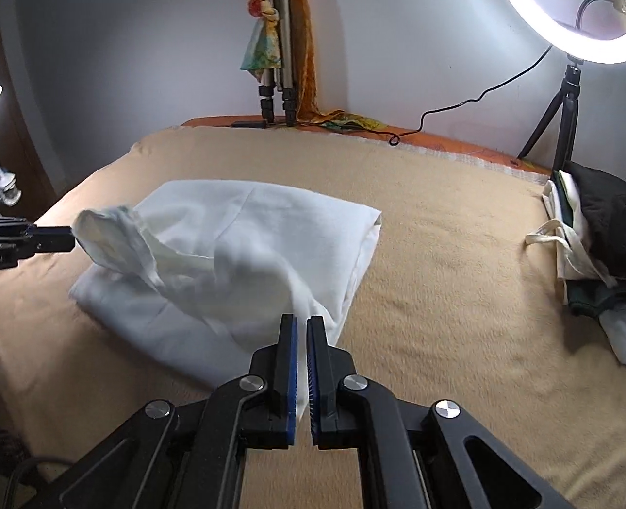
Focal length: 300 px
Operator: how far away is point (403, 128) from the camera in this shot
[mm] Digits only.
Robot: 510
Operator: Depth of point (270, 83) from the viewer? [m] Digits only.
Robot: 0.496
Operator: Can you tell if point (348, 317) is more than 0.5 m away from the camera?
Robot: No.
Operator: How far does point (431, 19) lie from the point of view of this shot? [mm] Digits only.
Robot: 355
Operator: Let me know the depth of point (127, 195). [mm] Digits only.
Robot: 392
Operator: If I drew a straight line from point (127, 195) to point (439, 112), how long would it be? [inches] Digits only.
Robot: 21.7
